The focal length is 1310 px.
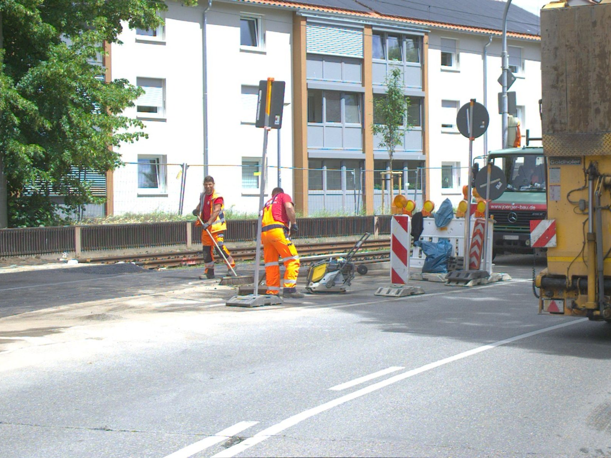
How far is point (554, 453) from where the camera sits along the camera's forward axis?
26.2 feet

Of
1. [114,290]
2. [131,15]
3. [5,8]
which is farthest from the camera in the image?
[131,15]

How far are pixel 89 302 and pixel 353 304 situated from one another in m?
3.53

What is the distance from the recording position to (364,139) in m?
51.0

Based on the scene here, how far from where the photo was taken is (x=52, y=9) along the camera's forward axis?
31.8 meters

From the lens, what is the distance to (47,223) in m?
31.3

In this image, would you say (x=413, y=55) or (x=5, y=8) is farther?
(x=413, y=55)

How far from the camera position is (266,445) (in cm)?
813

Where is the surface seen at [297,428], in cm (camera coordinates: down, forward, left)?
(132, 871, 5)

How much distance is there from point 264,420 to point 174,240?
23182 millimetres

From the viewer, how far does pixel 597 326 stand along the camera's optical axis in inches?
513

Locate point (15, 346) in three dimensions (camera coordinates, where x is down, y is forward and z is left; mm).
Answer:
(1137, 12738, 2819)

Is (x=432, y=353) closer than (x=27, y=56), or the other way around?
(x=432, y=353)

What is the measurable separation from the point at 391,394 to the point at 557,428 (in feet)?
5.54

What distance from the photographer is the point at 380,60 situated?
51.4m

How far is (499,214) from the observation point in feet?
85.0

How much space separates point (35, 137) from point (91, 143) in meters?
1.29

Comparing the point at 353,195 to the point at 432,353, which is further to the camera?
the point at 353,195

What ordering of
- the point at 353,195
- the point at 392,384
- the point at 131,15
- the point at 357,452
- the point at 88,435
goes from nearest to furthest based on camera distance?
the point at 357,452
the point at 88,435
the point at 392,384
the point at 131,15
the point at 353,195

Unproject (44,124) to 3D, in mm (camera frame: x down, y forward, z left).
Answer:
(-2390, 30203, 6013)

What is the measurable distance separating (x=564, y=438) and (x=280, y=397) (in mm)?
2386

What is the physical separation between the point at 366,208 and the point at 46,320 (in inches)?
1051

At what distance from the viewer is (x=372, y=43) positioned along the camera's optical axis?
51.1 m
